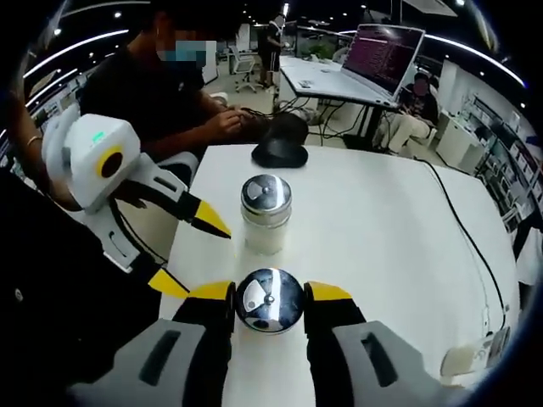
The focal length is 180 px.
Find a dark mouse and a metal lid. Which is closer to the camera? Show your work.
Dark mouse: pixel (274, 153), depth: about 30.6 cm
Metal lid: pixel (270, 294), depth: about 10.3 cm
Compare the depths: 10.3 < 30.6
Closer to the camera: metal lid
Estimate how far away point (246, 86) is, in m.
3.226
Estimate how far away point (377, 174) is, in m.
0.314
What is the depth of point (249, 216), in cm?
15.4
